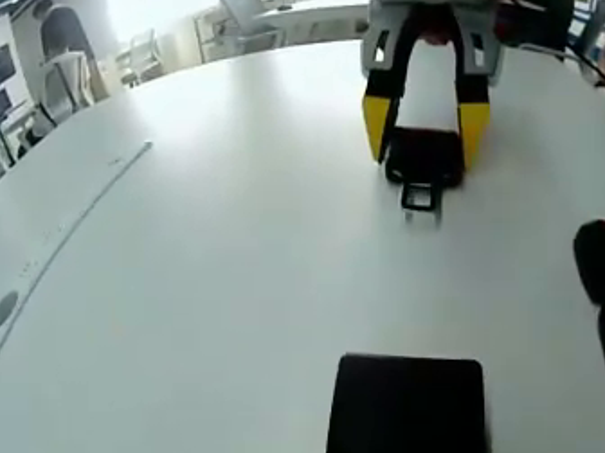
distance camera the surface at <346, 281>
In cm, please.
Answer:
19.4 cm
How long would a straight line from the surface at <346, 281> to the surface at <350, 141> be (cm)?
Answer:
16.5 cm
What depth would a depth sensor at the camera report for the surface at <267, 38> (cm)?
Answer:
198.3 cm
